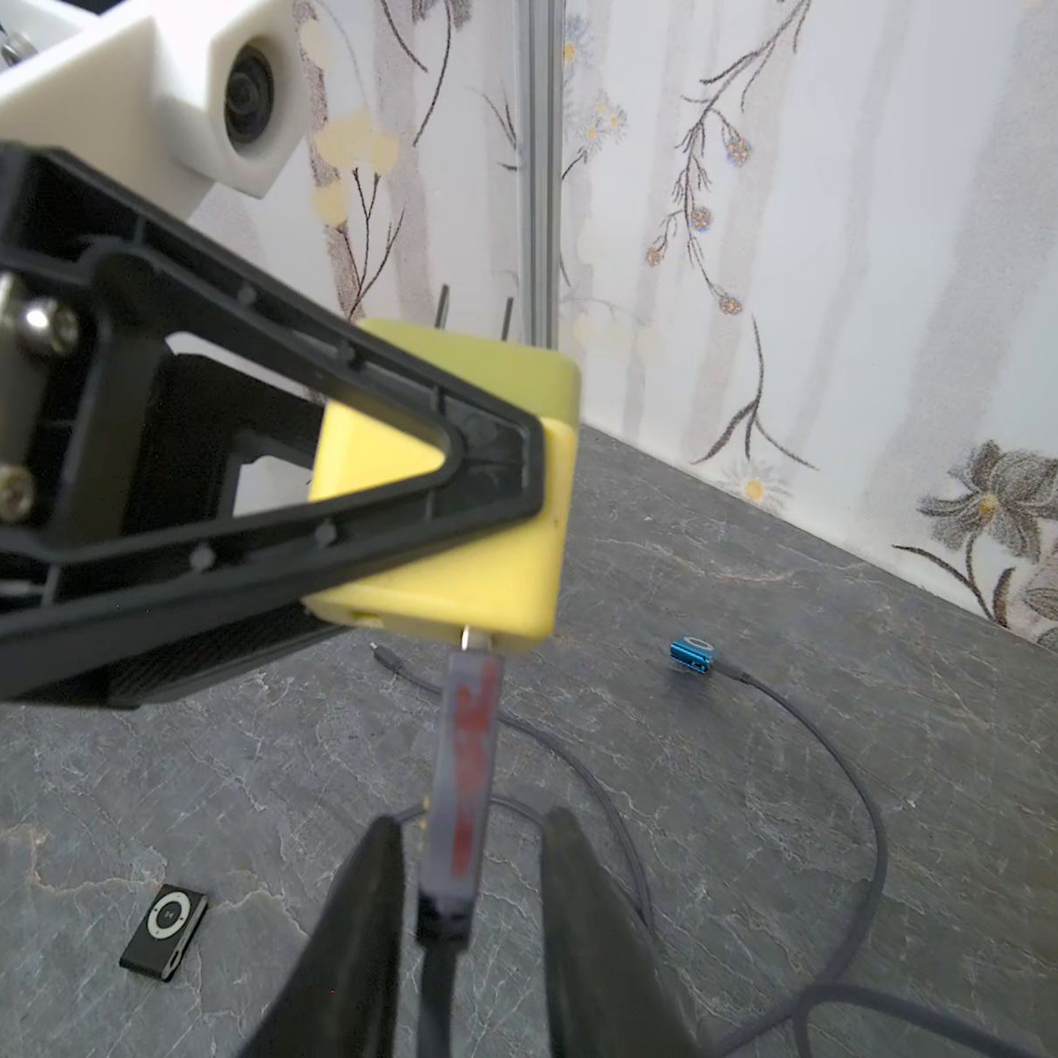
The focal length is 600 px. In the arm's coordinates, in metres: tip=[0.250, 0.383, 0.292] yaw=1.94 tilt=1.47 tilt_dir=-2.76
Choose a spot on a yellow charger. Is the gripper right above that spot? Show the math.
Yellow charger: pixel (455, 567)
Where the gripper would land: (464, 853)
Gap right in the image ≈ 0.002 m
Gap up in the image ≈ 0.014 m
Image right, in the arm's axes = (cos(yaw), sin(yaw)) = (cos(1.94), sin(1.94)) = (-0.361, 0.933)
Image up, in the arm's axes = (-sin(yaw), cos(yaw)) = (-0.933, -0.361)
Move = gap right × image right + gap up × image up = 0.002 × (-0.361, 0.933) + 0.014 × (-0.933, -0.361) = (-0.014, -0.003) m
New position = tip + move = (0.250, 0.383) + (-0.014, -0.003) = (0.236, 0.380) m
Length of the move = √((-0.014)² + (-0.003)²) = 0.014 m
Lined up (within 0.02 m)? 0.014 < 0.02, so yes
